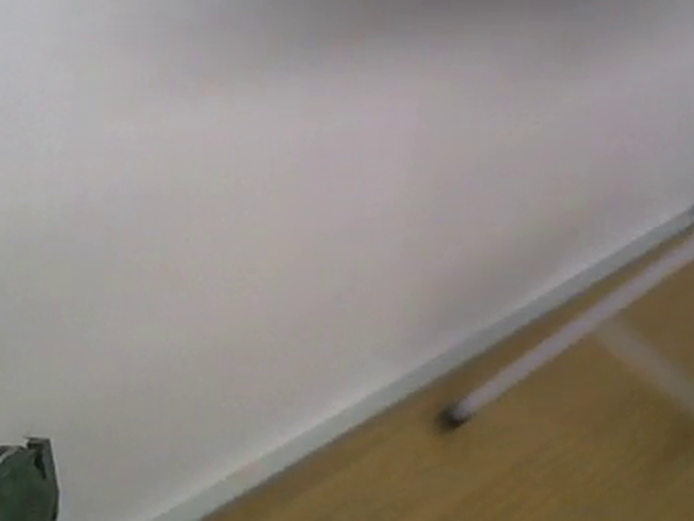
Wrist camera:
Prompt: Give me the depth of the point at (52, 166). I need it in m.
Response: 0.431 m

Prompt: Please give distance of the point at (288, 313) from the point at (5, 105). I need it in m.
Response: 0.255 m

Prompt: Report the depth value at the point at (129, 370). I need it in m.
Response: 0.524 m

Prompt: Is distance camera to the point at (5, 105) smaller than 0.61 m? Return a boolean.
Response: true

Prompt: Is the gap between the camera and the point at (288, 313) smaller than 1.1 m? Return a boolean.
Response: true

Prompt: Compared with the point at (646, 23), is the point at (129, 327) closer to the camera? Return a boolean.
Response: true

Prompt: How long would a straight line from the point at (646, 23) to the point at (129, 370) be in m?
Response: 0.535 m

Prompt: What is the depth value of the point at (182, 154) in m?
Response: 0.476 m

